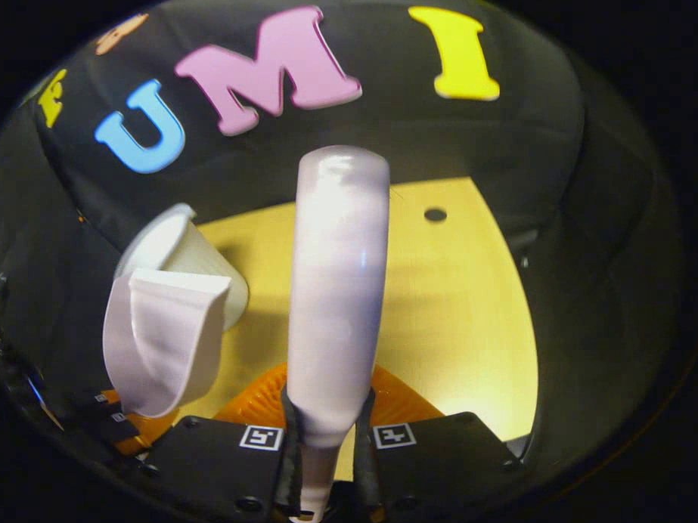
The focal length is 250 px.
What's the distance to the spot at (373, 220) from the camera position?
That's 8.6 cm.
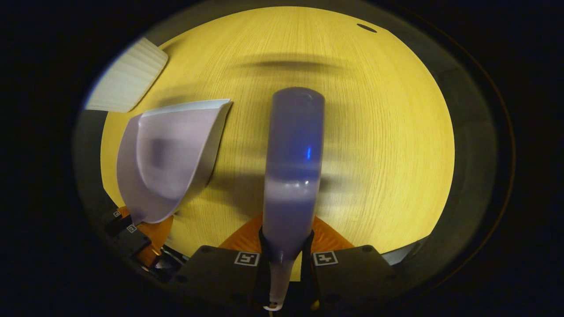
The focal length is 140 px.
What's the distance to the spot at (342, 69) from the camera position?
That's 13.9 cm.
